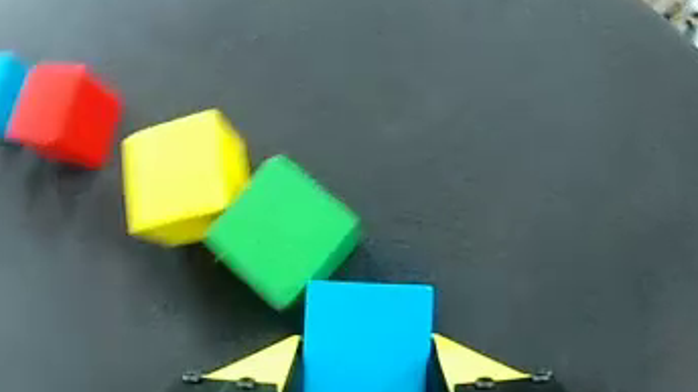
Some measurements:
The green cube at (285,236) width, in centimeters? about 3.1 centimeters
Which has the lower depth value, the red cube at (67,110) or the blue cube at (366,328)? the blue cube
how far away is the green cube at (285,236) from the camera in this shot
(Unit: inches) about 4.3 inches
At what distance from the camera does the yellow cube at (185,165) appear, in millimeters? about 113 millimeters
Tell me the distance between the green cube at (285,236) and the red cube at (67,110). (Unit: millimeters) about 91 millimeters
